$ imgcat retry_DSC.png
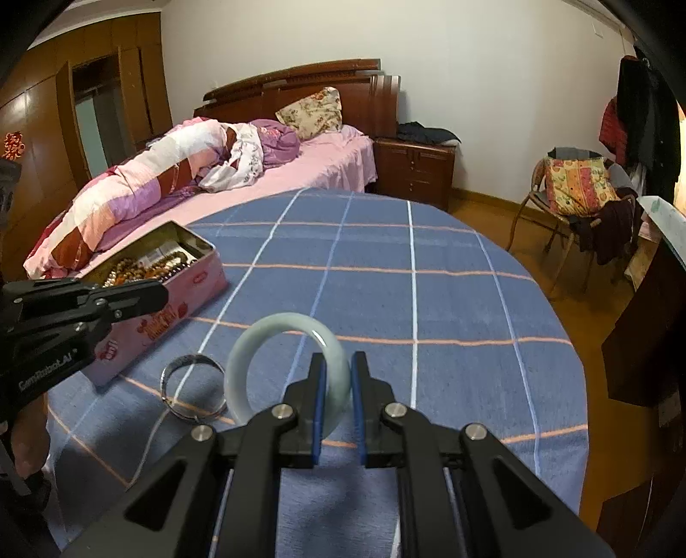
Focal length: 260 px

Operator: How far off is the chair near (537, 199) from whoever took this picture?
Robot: about 36 inches
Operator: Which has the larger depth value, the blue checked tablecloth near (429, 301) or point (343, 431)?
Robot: the blue checked tablecloth near (429, 301)
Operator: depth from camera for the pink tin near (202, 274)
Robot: about 10 inches
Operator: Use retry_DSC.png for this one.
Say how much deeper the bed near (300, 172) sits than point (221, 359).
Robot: about 33 inches
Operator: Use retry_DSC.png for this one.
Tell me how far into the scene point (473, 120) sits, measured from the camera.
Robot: about 54 inches
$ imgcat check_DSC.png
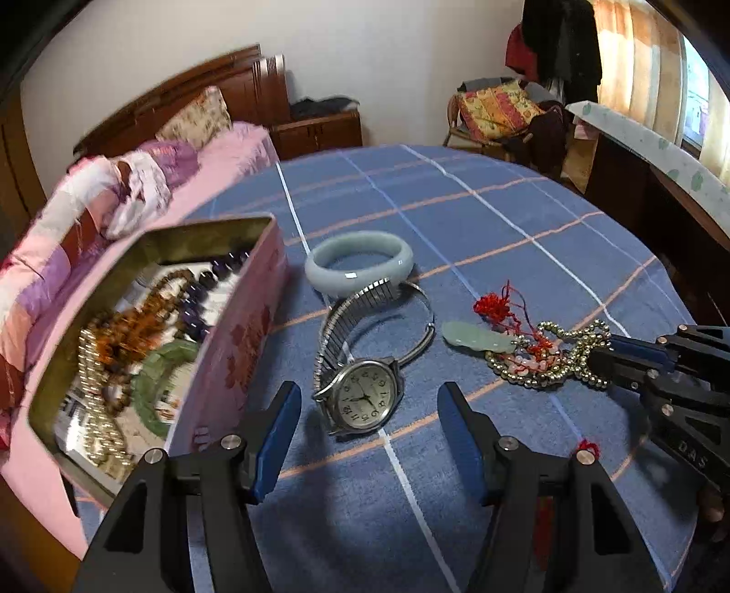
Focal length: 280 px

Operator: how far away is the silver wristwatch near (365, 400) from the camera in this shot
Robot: about 5 inches
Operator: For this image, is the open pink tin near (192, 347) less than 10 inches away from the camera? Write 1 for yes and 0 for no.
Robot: 1
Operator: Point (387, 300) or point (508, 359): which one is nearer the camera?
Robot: point (508, 359)
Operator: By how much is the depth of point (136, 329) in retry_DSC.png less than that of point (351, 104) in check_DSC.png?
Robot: 47 inches
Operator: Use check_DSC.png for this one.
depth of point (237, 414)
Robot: about 5 inches
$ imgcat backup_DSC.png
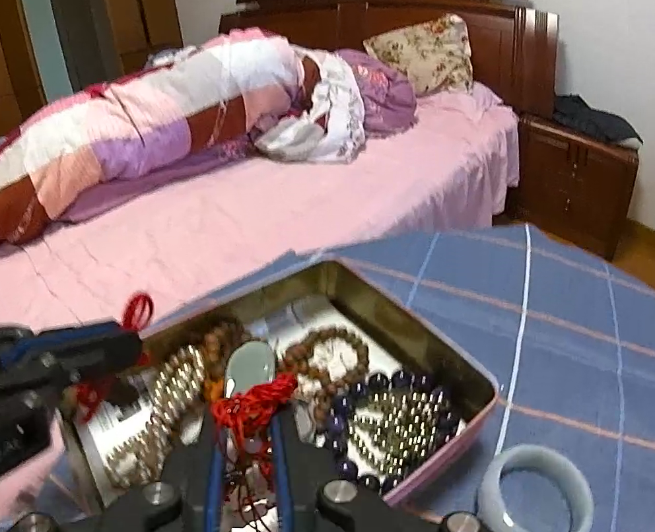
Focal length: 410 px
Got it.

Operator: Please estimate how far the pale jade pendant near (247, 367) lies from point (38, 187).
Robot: about 32 inches
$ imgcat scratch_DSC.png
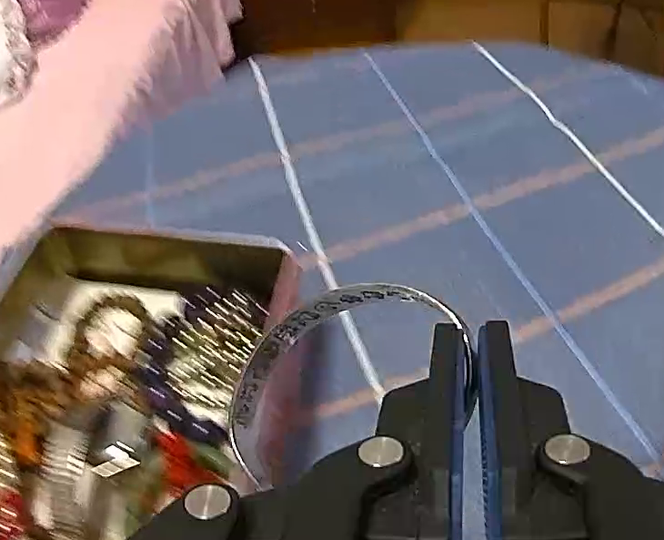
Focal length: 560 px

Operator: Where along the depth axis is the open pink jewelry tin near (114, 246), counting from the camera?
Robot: about 11 inches
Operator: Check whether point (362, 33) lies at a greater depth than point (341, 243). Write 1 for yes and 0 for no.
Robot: 1
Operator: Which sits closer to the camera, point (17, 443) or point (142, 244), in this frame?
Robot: point (17, 443)
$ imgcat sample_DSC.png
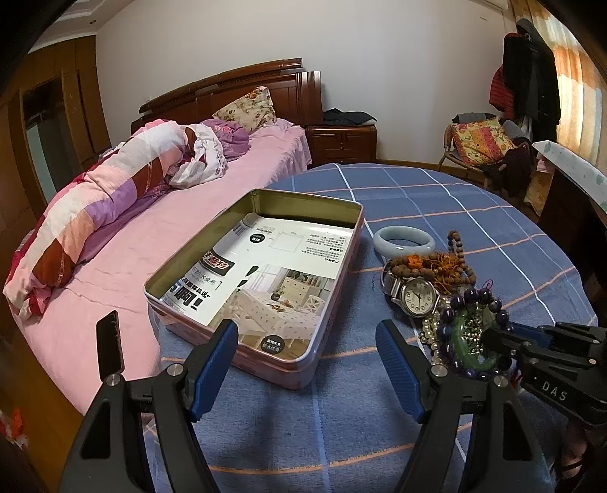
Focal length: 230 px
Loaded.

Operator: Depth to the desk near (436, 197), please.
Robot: about 13 inches
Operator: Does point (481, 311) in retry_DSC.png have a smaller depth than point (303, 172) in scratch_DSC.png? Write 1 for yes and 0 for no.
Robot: 1
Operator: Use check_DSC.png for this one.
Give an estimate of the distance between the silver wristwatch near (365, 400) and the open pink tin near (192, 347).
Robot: about 4 inches
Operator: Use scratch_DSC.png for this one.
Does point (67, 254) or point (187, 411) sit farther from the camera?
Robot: point (67, 254)
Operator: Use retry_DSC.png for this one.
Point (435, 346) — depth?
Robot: about 8 inches
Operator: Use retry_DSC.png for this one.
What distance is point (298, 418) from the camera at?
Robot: about 3 inches
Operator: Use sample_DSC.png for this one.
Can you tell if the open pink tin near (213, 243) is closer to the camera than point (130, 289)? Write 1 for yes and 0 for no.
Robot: 1
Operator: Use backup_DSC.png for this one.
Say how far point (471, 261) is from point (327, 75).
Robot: about 37 inches
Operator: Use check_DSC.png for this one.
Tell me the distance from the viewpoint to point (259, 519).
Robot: about 4 inches
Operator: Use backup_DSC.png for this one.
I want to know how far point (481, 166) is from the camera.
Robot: about 44 inches
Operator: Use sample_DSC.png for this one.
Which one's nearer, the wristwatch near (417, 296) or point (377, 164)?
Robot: the wristwatch near (417, 296)
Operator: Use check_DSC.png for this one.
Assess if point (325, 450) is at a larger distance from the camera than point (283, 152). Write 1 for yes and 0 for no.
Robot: 0
